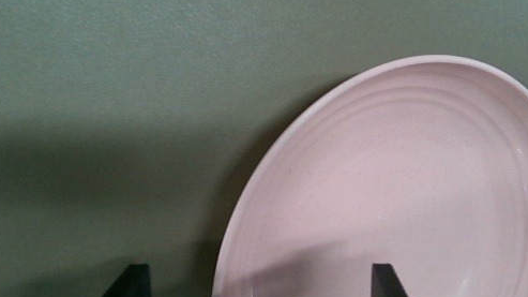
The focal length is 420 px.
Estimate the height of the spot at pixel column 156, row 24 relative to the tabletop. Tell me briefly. Its height is 0.0 cm.
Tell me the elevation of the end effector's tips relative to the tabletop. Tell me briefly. The drop is 1.7 cm.
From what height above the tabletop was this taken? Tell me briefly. The camera is at 16.7 cm.
